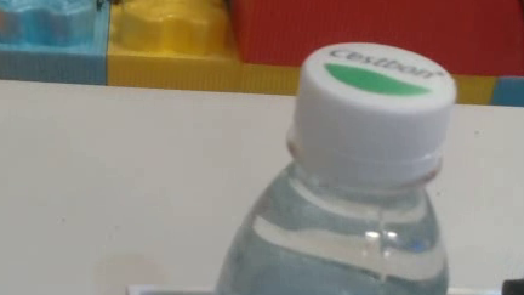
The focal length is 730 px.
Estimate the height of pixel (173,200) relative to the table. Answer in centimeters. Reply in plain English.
It's 0.0 centimeters up.
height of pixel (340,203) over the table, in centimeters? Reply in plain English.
Its height is 16.2 centimeters.
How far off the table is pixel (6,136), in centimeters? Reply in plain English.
It's 0.0 centimeters up.
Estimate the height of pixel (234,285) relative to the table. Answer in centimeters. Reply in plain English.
Its height is 13.2 centimeters.
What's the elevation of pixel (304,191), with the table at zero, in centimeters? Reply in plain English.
Its height is 16.1 centimeters.
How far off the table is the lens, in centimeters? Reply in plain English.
The camera is at 25.1 centimeters.
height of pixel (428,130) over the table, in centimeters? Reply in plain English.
Its height is 18.2 centimeters.
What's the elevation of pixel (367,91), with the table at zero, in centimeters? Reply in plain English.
Its height is 18.7 centimeters.
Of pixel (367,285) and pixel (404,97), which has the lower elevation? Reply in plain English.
Pixel (367,285) is lower.
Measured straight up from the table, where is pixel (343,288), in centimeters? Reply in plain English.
It's 14.5 centimeters up.
